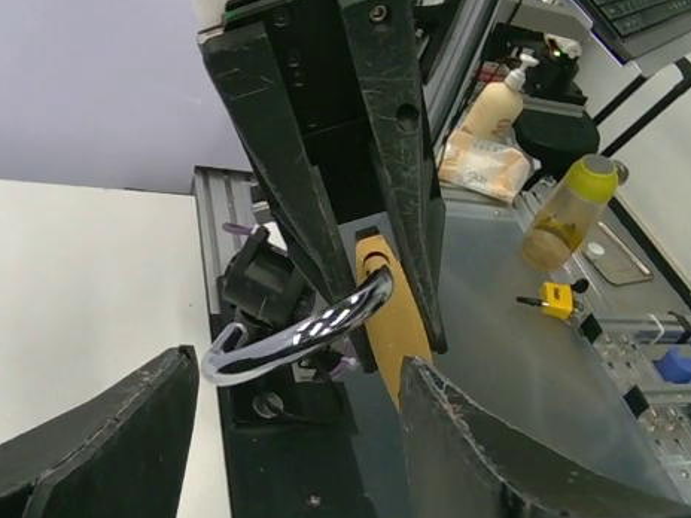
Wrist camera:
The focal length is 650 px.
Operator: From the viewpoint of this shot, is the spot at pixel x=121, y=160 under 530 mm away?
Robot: No
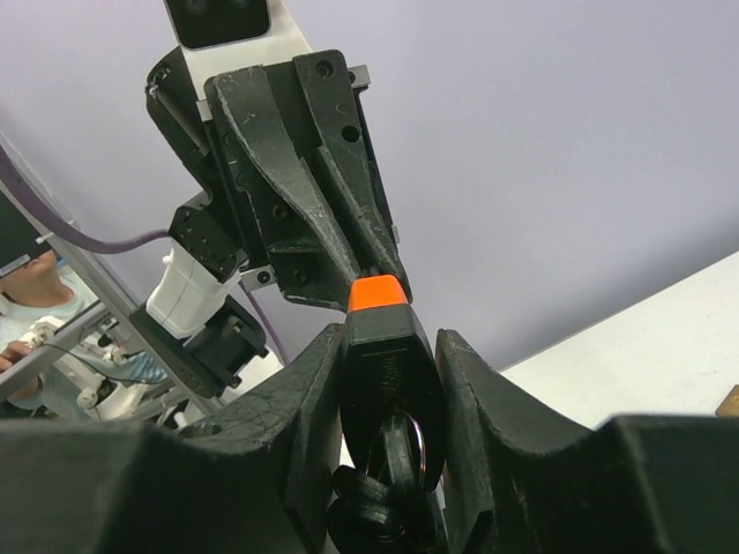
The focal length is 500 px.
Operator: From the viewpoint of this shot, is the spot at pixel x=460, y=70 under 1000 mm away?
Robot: Yes
